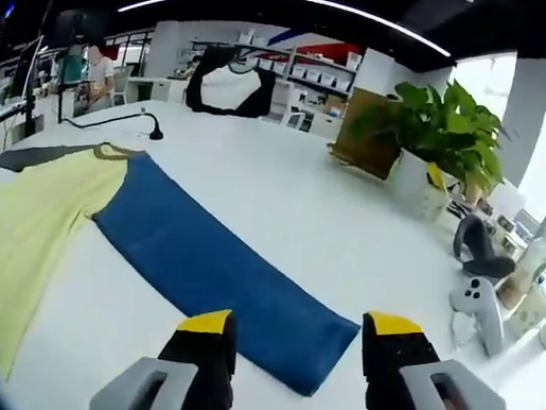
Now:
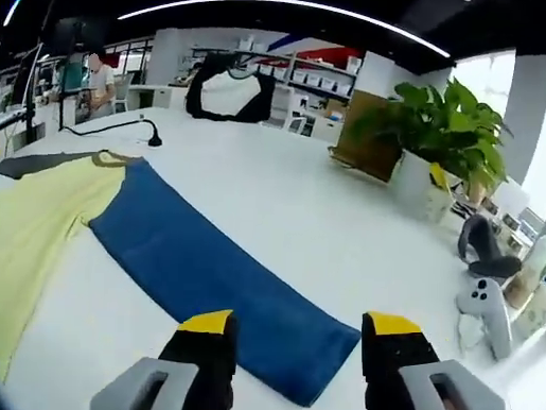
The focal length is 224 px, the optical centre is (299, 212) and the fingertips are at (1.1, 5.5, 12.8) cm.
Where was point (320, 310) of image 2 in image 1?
[321, 304]
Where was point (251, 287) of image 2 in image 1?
[254, 281]
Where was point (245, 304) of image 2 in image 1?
[248, 298]
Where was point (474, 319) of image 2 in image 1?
[467, 316]
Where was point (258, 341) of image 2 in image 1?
[261, 334]
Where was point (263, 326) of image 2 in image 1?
[265, 319]
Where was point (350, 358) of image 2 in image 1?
[349, 350]
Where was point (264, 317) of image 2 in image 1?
[266, 310]
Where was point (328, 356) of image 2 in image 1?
[327, 347]
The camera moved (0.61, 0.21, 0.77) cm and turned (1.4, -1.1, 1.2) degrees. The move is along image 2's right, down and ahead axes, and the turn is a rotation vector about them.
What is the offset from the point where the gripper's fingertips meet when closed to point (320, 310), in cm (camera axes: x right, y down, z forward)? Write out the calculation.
Match in image 1: (321, 304)
Lens distortion: small
With the camera's turn undone = (321, 304) rotated by (-1.4, 1.1, -1.2) degrees = (328, 310)
Shift in x = 328 - 320 = 8 px, too small to triangulate
Depth ≈ 19.5 cm
Right of the camera ≈ 2.0 cm
Down from the camera ≈ 9.1 cm
Offset = (right, down, depth) - fingertips = (2.0, 9.1, 19.5) - (1.1, 5.5, 12.8) = (0.9, 3.6, 6.7) cm
Would the fingertips close on that exact spot? no
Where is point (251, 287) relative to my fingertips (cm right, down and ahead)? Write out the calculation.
Match in image 1: (254, 281)
Lens distortion: small
With the camera's turn undone = (254, 281) rotated by (-1.4, 1.1, -1.2) degrees = (260, 288)
Shift in x = 260 - 251 = 9 px, too small to triangulate
Depth ≈ 19.8 cm
Right of the camera ≈ -4.5 cm
Down from the camera ≈ 7.0 cm
Offset = (right, down, depth) - fingertips = (-4.5, 7.0, 19.8) - (1.1, 5.5, 12.8) = (-5.6, 1.5, 7.0) cm
Would the fingertips close on that exact spot? no
